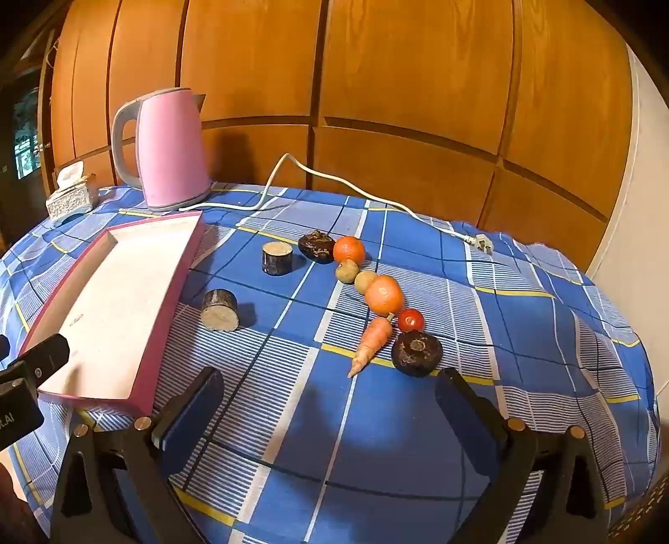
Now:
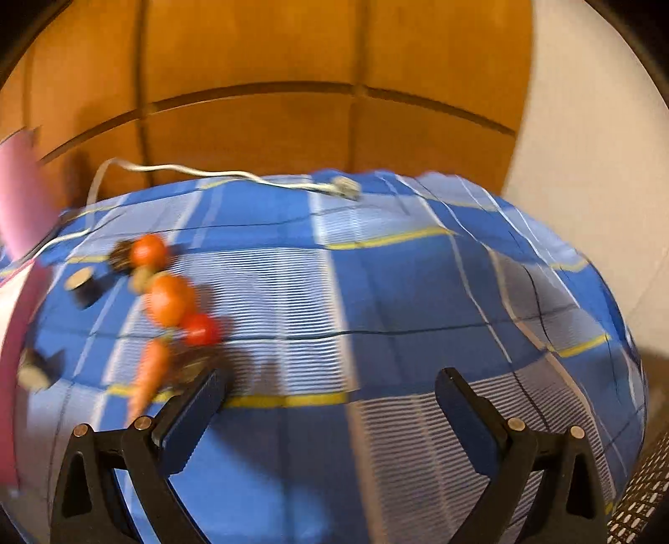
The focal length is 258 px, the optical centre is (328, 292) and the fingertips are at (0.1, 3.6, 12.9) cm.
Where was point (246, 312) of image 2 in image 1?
[430, 317]
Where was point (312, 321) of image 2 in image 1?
[472, 334]
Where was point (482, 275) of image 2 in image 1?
[567, 332]
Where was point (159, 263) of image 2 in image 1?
[357, 262]
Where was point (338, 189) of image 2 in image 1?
[478, 243]
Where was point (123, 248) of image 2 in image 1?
[318, 238]
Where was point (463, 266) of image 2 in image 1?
[556, 323]
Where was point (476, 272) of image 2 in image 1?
[564, 329]
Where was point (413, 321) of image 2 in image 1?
[526, 350]
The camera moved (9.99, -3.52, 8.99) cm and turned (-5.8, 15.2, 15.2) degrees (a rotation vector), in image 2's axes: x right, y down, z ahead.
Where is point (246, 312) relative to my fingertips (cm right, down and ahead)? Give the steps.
In image 1: (430, 317)
Lens distortion: too large to triangulate
Estimated depth ~ 18.7 cm
Right of the camera ~ -6.2 cm
Down from the camera ~ 1.5 cm
Offset = (right, down, depth) - fingertips = (-6.2, 1.5, 18.7) - (0.1, 3.6, 12.9) = (-6.3, -2.1, 5.8) cm
Between the fingers? no
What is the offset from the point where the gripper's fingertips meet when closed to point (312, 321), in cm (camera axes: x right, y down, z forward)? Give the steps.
In image 1: (472, 334)
Lens distortion: too large to triangulate
Estimated depth ~ 18.5 cm
Right of the camera = (x - centre x) * depth / focal length = (312 - 328) * 18.5 / 258 = -1.1 cm
Down from the camera = (y - centre y) * depth / focal length = (321 - 292) * 18.5 / 258 = 2.1 cm
Offset = (right, down, depth) - fingertips = (-1.1, 2.1, 18.5) - (0.1, 3.6, 12.9) = (-1.2, -1.5, 5.6) cm
Between the fingers? no
